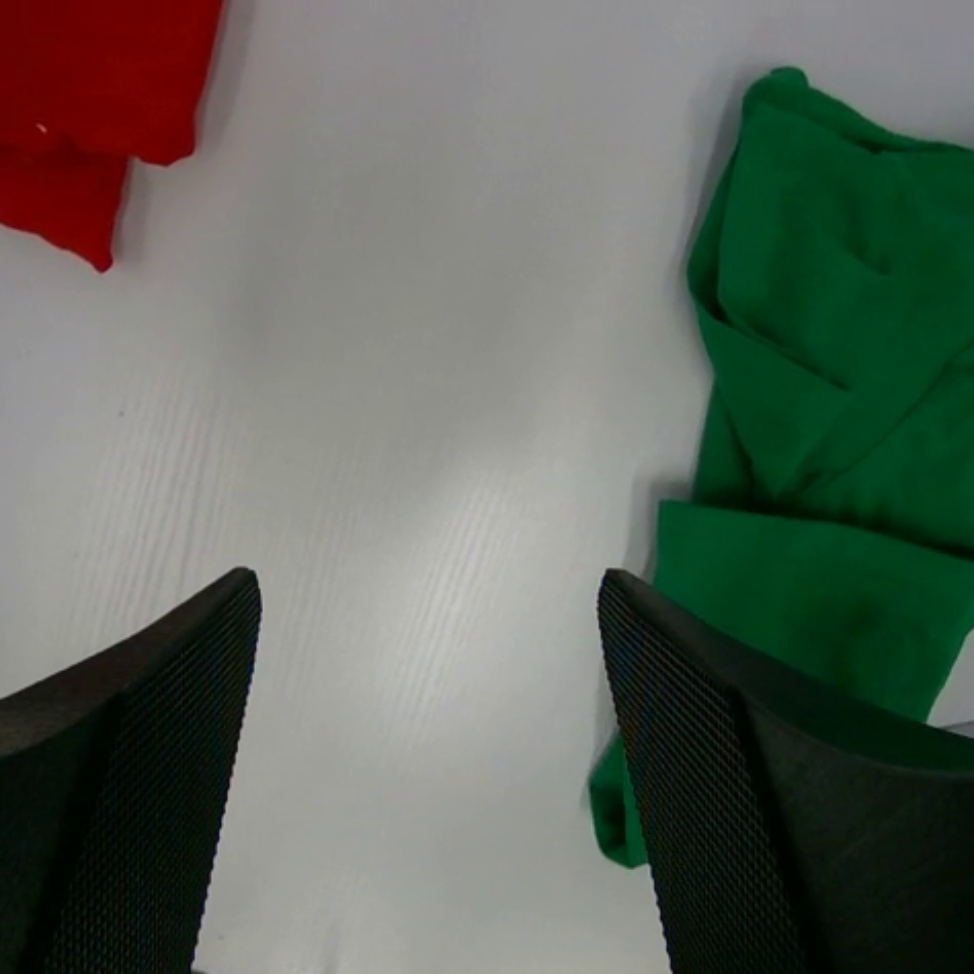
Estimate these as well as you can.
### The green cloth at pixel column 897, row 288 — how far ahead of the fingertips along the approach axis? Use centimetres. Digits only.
21.5

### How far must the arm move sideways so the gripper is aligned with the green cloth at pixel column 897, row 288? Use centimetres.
right: 20.6

